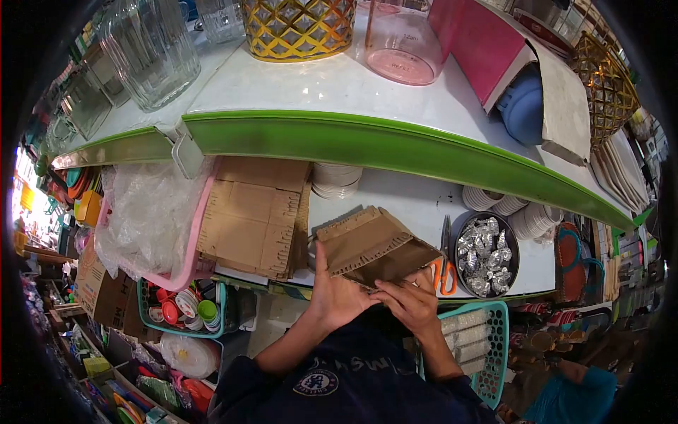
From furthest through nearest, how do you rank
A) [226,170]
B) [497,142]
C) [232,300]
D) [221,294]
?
[232,300] > [221,294] > [226,170] > [497,142]

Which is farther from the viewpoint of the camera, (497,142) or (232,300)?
(232,300)

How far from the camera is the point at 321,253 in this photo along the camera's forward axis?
0.31 m

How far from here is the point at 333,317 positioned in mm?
294

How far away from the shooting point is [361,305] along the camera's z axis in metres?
0.32

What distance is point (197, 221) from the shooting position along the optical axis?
0.30 m

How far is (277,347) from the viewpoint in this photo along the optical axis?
311 millimetres

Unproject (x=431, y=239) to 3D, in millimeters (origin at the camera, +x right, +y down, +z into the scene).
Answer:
(201, 67, 464)

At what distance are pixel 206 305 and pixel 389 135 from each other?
0.83m

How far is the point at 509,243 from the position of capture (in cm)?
45.0

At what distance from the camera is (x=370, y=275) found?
1.160 feet

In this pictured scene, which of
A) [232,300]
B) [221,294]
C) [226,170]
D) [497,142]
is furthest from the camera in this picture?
[232,300]

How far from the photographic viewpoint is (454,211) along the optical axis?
490 mm

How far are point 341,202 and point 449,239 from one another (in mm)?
268

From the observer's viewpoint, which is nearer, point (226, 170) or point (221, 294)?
point (226, 170)

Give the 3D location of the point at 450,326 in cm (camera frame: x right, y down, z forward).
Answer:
(32.1, 35.0, 52.5)

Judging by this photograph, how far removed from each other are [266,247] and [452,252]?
0.39m

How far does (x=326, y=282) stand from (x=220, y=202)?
0.21 m

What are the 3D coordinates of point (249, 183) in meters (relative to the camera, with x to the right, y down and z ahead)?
(-0.155, -0.044, 0.329)

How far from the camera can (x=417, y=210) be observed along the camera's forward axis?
0.50m

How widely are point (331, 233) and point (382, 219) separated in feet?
0.32

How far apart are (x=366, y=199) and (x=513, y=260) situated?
432 mm

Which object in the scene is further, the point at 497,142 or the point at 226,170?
the point at 226,170
